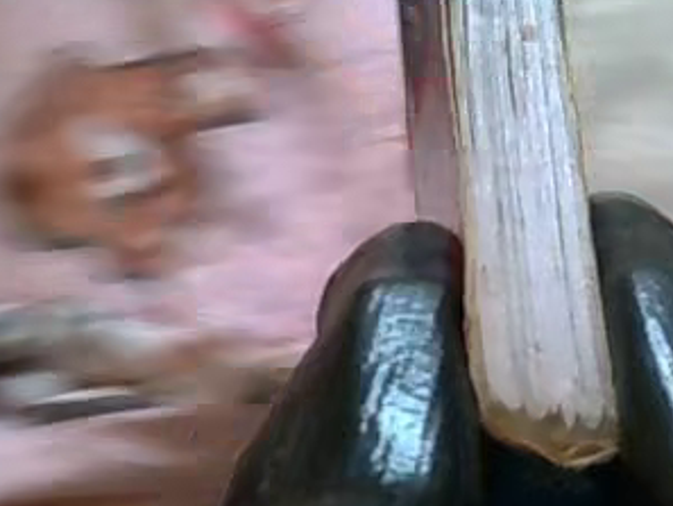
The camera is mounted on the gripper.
Tell me how far into the scene the spot at (558, 130) sits, measured from the camera.
8.0 centimetres
Say the depth of the spot at (554, 400).
6.1 centimetres
How far is the spot at (266, 359) from where the picture was taken?
37.2 centimetres
camera distance: the spot at (640, 339) less than the spot at (338, 207)? (yes/no)
yes
How far back from the lens is the spot at (628, 336)?
6.2 centimetres
If I'm looking through this camera, how far away is the spot at (486, 250)?
7.0 centimetres
